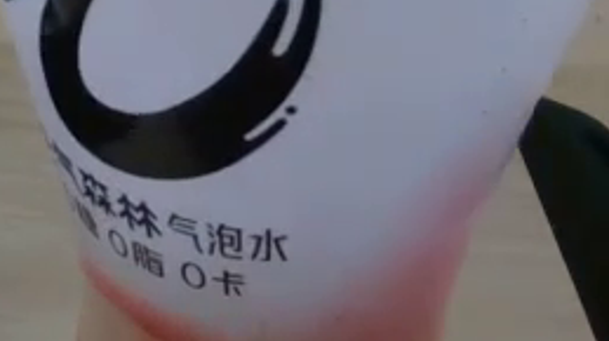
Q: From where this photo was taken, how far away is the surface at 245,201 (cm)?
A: 7.2cm
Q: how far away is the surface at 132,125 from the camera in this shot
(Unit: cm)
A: 6.8cm
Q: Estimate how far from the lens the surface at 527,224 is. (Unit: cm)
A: 23.5cm
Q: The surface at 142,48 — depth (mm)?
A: 63mm
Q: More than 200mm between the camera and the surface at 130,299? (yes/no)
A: No
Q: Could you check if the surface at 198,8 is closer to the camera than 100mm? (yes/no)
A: Yes
